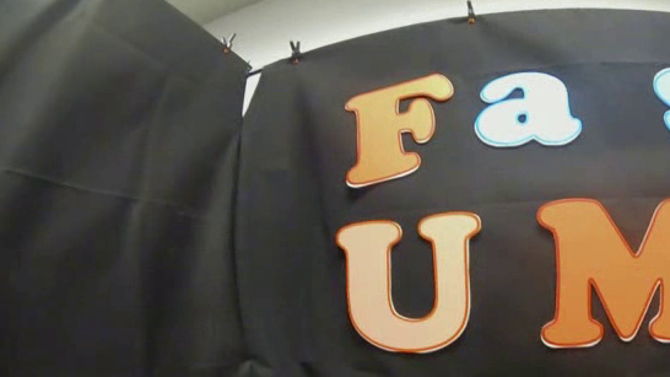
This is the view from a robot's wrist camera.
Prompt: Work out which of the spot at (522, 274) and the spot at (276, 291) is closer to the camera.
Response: the spot at (522, 274)

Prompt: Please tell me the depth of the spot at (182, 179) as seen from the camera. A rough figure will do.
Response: 86 cm

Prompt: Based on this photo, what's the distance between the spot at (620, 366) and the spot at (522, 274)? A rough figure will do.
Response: 28 cm

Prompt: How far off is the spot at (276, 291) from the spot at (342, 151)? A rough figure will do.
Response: 42 cm

